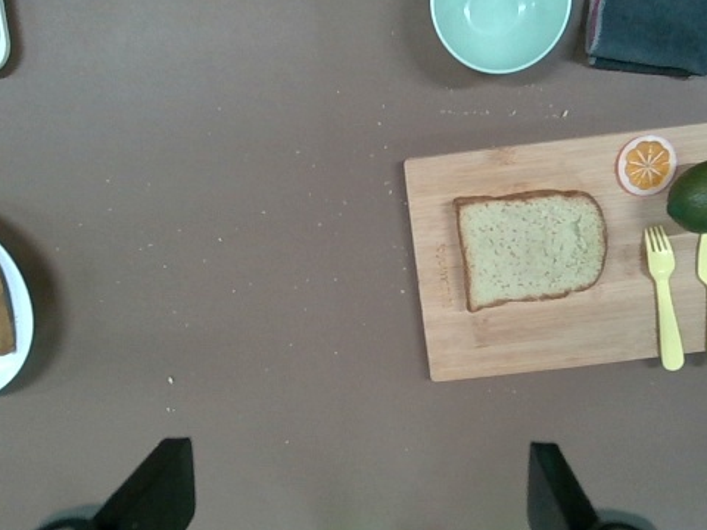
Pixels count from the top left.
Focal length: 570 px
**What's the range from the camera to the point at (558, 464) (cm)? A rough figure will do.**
The camera is 13 cm from the point at (558, 464).

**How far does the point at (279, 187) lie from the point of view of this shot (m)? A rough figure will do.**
0.58 m, roughly.

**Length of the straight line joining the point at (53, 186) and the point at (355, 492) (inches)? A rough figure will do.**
About 18 in, straight-line.

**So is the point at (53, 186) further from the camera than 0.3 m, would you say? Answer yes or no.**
yes

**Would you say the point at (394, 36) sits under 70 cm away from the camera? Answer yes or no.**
yes

